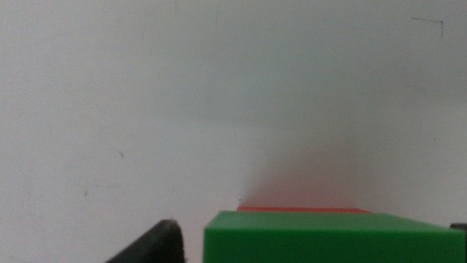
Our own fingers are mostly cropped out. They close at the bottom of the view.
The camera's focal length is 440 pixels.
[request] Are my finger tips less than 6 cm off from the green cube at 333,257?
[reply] Yes.
